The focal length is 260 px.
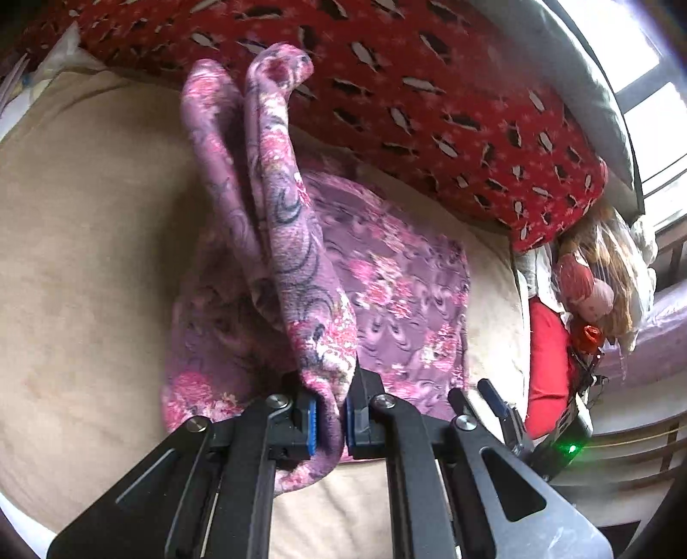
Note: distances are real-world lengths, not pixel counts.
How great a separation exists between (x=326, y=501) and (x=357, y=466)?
44 millimetres

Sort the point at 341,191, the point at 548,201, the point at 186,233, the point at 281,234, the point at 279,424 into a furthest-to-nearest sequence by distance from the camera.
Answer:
1. the point at 548,201
2. the point at 341,191
3. the point at 186,233
4. the point at 281,234
5. the point at 279,424

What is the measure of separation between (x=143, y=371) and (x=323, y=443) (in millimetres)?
159

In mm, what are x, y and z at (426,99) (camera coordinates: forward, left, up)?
(273, -130, 238)

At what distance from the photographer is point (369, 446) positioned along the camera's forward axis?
67mm

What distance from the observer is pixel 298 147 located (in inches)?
10.98

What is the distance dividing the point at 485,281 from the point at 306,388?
15.75 inches

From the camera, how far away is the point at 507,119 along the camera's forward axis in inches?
10.09

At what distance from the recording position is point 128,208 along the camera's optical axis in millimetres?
185

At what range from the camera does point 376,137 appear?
350mm

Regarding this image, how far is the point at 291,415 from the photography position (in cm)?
7.5

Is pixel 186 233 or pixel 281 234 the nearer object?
pixel 281 234

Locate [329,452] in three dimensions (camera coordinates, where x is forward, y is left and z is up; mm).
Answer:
(84, -1, -64)

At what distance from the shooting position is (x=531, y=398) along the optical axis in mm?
447

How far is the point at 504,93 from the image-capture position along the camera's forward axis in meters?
0.224

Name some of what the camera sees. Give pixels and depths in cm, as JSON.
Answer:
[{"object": "red cushion", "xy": [548, 366], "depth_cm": 47.8}]

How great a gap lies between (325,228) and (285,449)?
7.75 inches

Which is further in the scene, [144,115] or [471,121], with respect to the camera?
[471,121]
